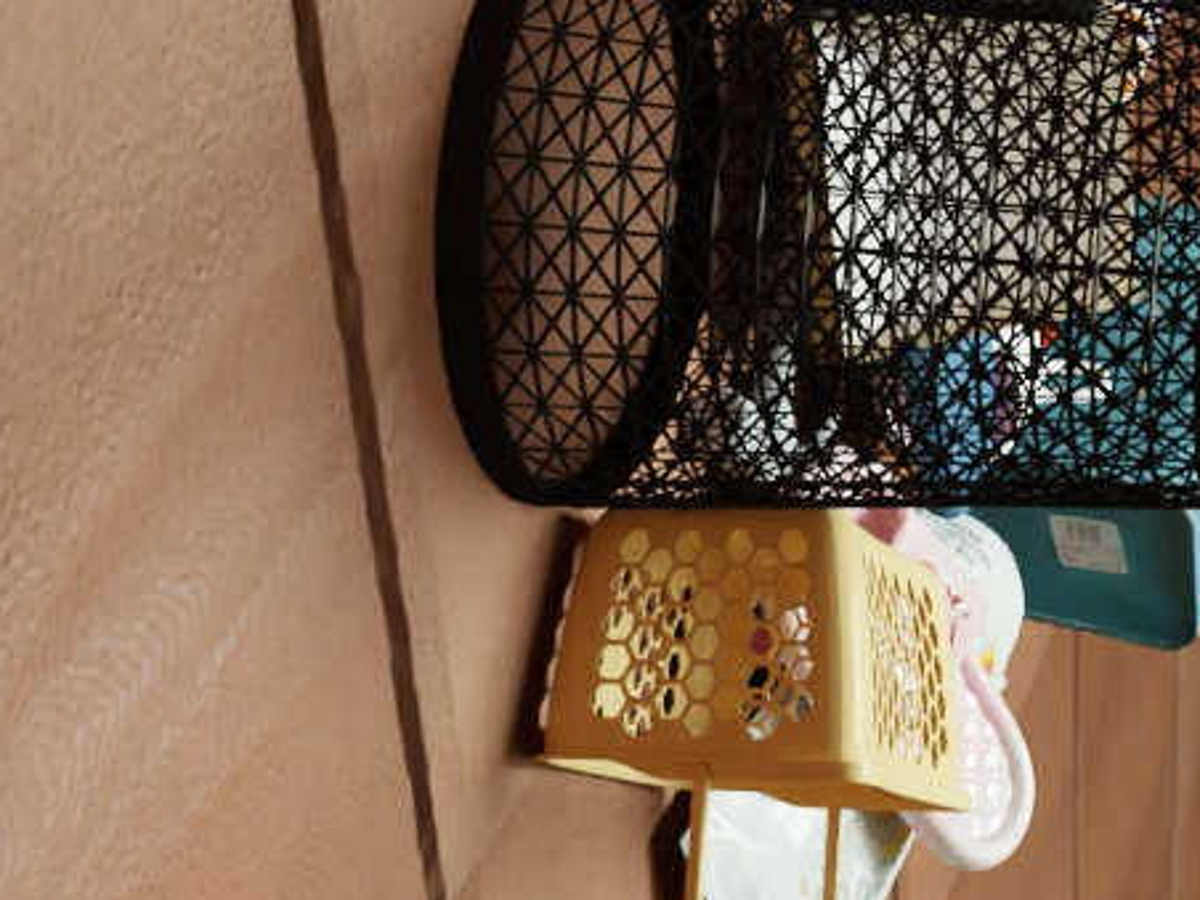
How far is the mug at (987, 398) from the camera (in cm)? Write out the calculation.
Opposite edges: (901, 427), (1104, 374)
True size parallel to the image plane ≈ 10.7 cm
Size in pixels = sqrt((1104 - 901)^2 + (427 - 374)^2) = 210 px
Focal length ≈ 2440 px
Distance from the camera = focal length * true size / size in pixels = 2440 * 10.7 / 210 = 124.3 cm
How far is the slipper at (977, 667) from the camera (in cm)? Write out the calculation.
Opposite edges: (927, 509), (978, 872)
True size parallel to the image plane ≈ 16.2 cm
Size in pixels = sqrt((978 - 927)^2 + (872 - 509)^2) = 367 px
Distance from the camera = focal length * true size / size in pixels = 2440 * 16.2 / 367 = 107.7 cm
